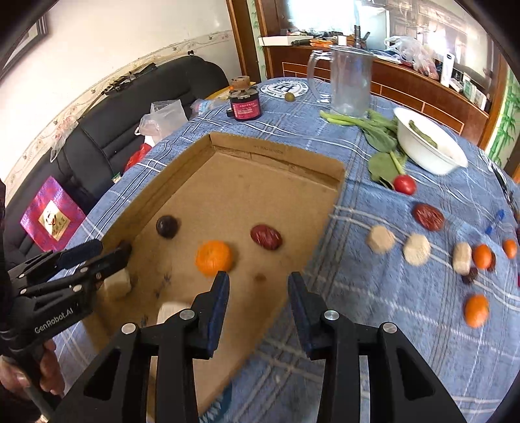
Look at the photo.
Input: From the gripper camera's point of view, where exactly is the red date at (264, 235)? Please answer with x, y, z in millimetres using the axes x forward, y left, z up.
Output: [184, -7, -10]
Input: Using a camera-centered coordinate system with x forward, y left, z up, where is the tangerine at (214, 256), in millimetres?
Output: [166, 37, -27]
